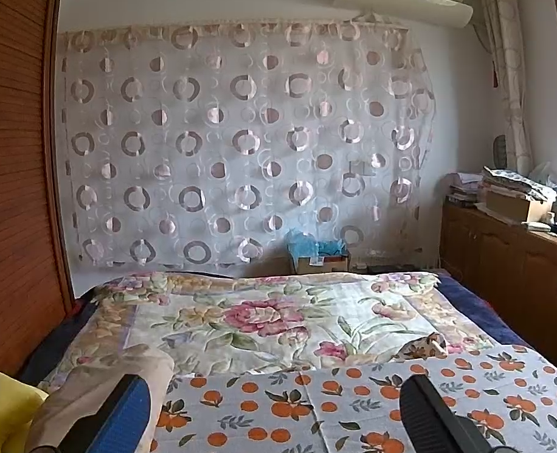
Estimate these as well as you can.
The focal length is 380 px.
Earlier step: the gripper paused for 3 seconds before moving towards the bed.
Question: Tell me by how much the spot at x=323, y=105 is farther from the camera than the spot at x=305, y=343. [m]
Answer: 1.03 m

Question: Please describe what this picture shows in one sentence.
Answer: The picture shows a bedroom with a bed covered in floral and orange-print fabrics, a sheer curtain with circular motifs behind it, and wooden cabinets holding stacked items on the right.

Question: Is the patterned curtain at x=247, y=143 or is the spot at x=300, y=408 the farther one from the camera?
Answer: the patterned curtain at x=247, y=143

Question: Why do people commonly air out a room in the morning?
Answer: People commonly air out a room to replace stale air with fresh air.

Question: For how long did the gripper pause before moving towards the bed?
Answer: 3 seconds

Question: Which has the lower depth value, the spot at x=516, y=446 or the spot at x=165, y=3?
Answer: the spot at x=516, y=446

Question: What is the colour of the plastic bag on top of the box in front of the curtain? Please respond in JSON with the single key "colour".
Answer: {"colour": "blue"}

